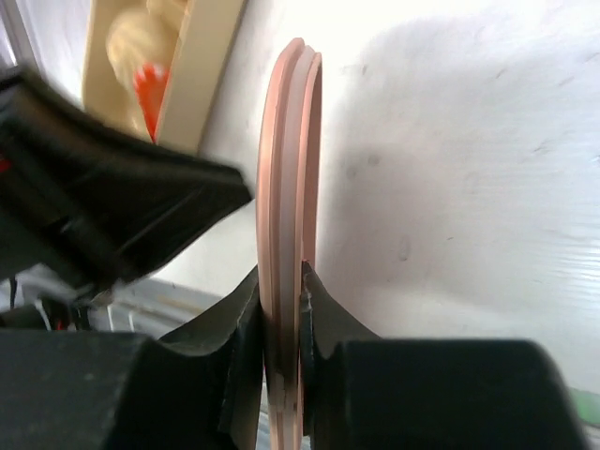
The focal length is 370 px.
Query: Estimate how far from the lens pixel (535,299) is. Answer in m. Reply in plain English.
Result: It's about 0.168 m away.
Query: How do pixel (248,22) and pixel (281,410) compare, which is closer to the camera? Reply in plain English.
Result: That's pixel (281,410).
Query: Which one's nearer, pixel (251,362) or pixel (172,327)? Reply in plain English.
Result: That's pixel (251,362).
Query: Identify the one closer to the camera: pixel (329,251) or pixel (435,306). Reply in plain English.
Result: pixel (435,306)
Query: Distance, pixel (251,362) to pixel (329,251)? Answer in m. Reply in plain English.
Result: Best guess: 0.145 m.
